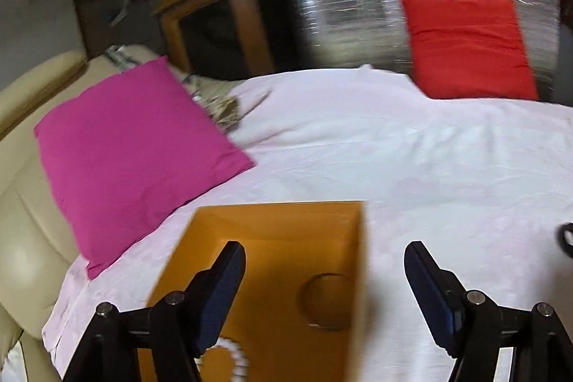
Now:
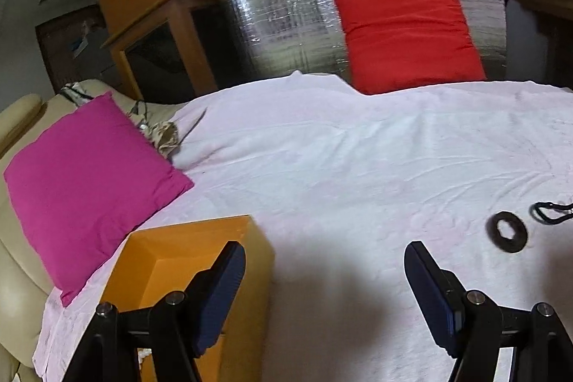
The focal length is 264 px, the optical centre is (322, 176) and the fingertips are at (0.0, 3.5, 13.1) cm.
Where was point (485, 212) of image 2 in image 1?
[554, 222]
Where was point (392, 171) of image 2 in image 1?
[473, 176]
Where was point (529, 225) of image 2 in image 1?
out of view
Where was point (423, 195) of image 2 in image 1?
[503, 201]
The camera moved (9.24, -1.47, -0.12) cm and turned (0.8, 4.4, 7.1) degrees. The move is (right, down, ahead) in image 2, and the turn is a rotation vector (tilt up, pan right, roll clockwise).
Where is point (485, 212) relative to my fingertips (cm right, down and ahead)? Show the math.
Match in image 1: (554, 222)
Lens distortion: too large to triangulate
Depth by eye ≈ 24.9 cm
Right of the camera ≈ 18.0 cm
Down from the camera ≈ 4.0 cm
From the fingertips = (right, down, depth) − fingertips = (18.0, 4.0, 24.9) − (0.0, 3.5, 13.1) = (18.0, 0.5, 11.8) cm
Between the fingers? no
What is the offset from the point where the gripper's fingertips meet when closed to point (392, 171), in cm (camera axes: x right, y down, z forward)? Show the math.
Match in image 1: (473, 176)
Lens distortion: too large to triangulate
Depth by eye ≈ 34.9 cm
Right of the camera ≈ 9.4 cm
Down from the camera ≈ -0.6 cm
From the fingertips = (right, down, depth) − fingertips = (9.4, -0.6, 34.9) − (0.0, 3.5, 13.1) = (9.4, -4.1, 21.8) cm
Between the fingers? no
